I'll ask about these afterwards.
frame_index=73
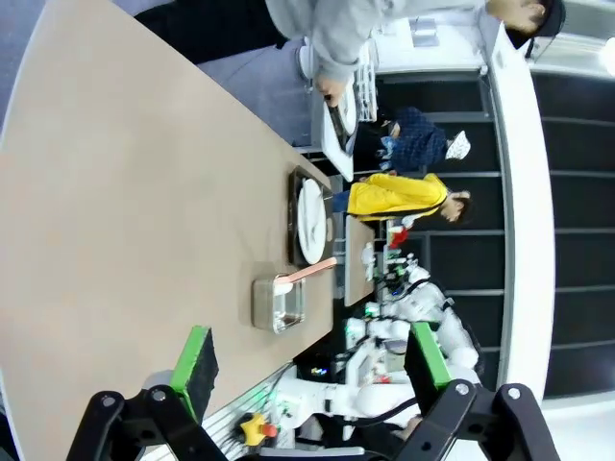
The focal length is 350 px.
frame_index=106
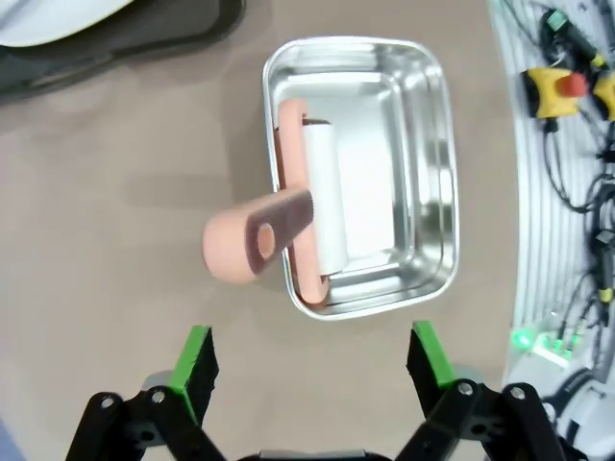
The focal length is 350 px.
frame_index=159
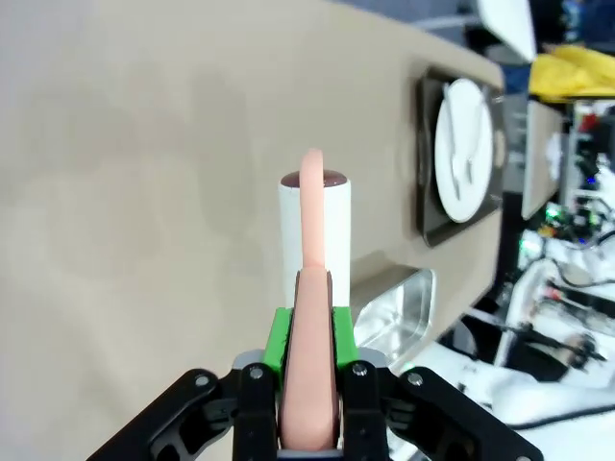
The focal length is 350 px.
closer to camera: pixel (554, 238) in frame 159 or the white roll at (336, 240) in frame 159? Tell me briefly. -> The white roll at (336, 240) in frame 159, it seems.
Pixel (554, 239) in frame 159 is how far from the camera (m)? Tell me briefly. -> 1.54 m from the camera.
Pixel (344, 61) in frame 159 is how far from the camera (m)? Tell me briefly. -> Looks like 0.37 m.
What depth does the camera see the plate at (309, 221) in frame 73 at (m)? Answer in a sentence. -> The camera is 1.04 m from the plate at (309, 221) in frame 73.
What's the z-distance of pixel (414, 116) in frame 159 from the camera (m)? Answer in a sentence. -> It's 0.48 m away.
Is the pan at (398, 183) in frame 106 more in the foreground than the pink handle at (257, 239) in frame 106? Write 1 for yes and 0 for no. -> 0
